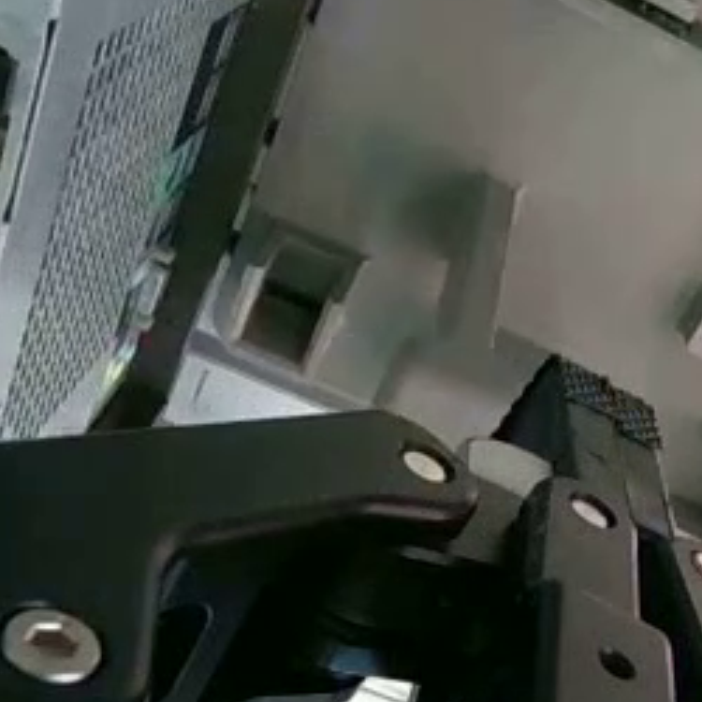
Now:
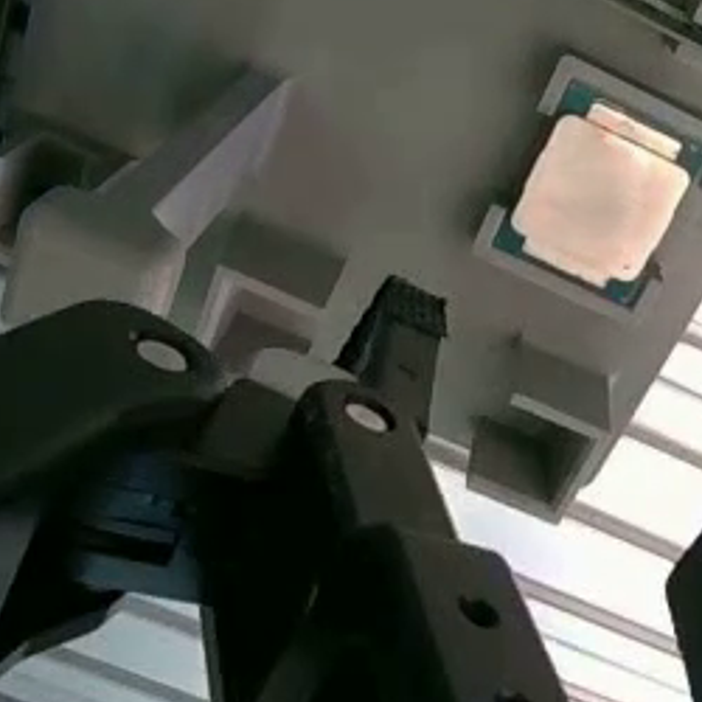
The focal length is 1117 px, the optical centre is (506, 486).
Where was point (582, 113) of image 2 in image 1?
out of view
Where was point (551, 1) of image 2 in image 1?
out of view
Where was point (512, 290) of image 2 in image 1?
out of view
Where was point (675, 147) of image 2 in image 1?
out of view
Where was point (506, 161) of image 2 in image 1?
out of view
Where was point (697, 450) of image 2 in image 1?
out of view
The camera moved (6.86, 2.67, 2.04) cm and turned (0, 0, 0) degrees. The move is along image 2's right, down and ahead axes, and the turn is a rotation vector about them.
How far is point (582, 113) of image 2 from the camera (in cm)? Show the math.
In image 1: out of view, so can't triangulate
Depth ≈ 31.5 cm
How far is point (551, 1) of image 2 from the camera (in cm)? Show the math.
In image 1: out of view, so can't triangulate
Depth ≈ 31.1 cm
